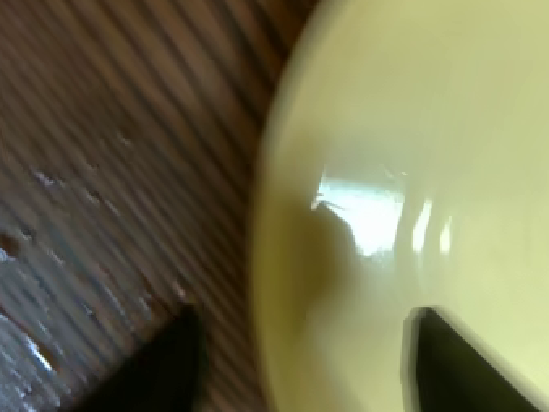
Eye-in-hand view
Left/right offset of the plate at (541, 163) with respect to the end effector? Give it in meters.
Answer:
Around 0.059 meters to the right.
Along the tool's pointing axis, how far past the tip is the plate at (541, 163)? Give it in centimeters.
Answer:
4.5 centimeters along the approach axis.
